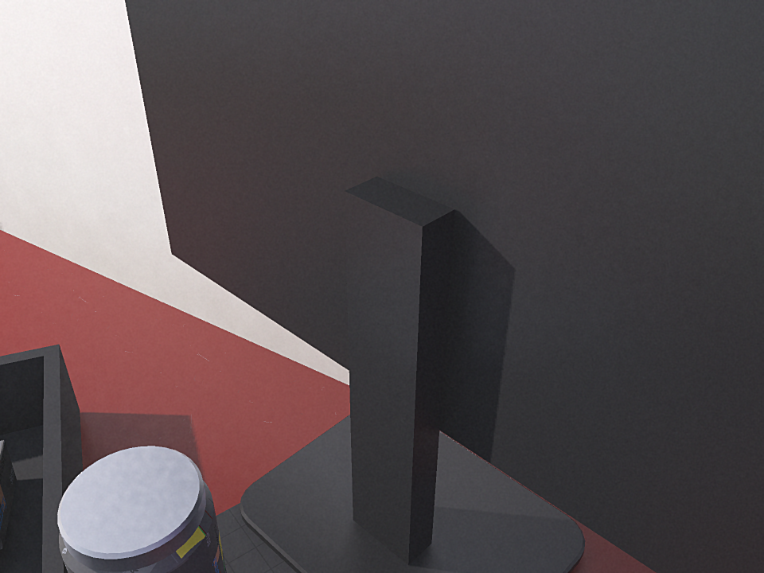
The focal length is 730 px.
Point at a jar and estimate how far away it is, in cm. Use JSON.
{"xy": [140, 516], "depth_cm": 39.6}
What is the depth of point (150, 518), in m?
0.395
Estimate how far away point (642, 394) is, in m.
0.336
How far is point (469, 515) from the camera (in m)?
0.542
